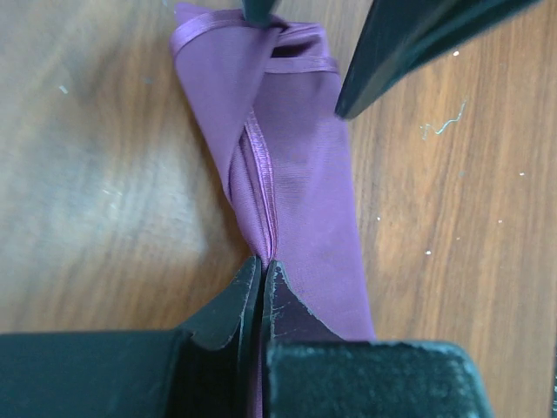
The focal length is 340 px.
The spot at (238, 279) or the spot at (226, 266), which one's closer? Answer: The spot at (238, 279) is closer to the camera.
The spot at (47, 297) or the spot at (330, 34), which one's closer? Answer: The spot at (47, 297) is closer to the camera.
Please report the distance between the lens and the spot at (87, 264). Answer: Estimated at 14.7 cm.
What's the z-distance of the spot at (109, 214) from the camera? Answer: Roughly 15.2 cm.
